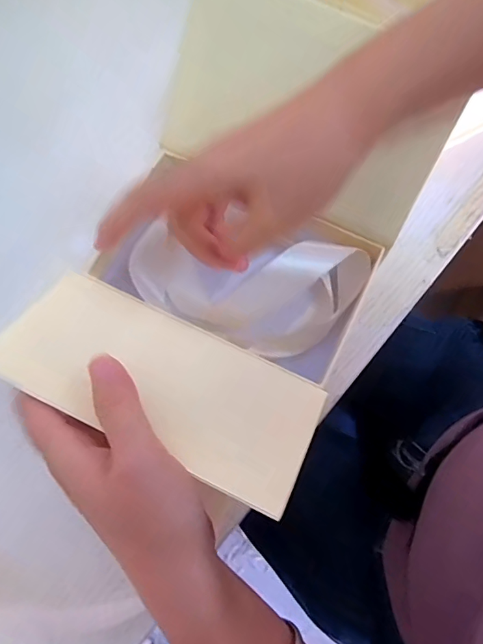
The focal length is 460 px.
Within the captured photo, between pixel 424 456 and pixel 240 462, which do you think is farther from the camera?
pixel 424 456

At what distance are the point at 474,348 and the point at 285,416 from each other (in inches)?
13.84

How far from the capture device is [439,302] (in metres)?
0.768

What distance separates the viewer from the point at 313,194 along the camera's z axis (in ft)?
0.684

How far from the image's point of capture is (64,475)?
20.5cm

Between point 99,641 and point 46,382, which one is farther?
point 99,641

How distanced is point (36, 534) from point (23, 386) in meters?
0.132

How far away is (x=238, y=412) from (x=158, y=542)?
71 mm

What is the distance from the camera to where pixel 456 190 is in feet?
1.142

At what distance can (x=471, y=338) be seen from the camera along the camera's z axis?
1.657 ft

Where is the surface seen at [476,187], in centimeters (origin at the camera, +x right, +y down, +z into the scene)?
(18.3, -10.4, 34.9)

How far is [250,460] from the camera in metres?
0.215

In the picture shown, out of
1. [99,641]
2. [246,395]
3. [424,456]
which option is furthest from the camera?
[424,456]

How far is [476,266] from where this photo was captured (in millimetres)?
702

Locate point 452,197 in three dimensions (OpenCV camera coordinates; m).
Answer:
(0.164, -0.094, 0.346)

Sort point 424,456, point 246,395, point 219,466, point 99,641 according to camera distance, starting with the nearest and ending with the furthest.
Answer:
point 219,466, point 246,395, point 99,641, point 424,456

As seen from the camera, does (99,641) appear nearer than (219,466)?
No

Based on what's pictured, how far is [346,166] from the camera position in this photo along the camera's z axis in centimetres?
20.3

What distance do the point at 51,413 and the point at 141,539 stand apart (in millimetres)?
71

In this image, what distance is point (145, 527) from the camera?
0.609ft

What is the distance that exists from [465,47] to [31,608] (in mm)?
366

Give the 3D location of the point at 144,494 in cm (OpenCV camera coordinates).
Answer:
(-3.9, 7.1, 18.6)

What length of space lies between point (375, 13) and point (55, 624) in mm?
440
